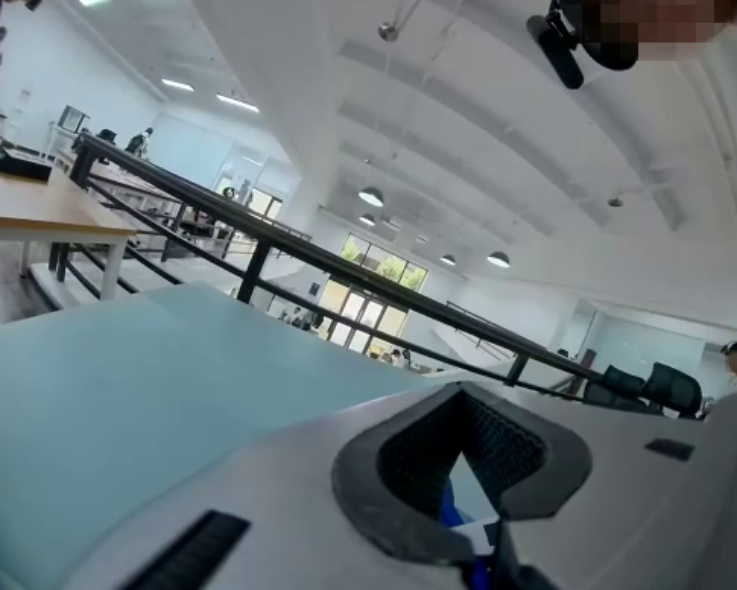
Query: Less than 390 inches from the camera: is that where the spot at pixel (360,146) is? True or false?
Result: True
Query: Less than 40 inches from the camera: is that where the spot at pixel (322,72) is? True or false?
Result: False
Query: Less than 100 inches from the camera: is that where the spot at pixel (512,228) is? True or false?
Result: False
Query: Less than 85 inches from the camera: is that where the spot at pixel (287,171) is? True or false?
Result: False
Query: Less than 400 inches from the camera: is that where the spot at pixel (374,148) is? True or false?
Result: True
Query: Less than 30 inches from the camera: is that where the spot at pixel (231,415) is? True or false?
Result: True
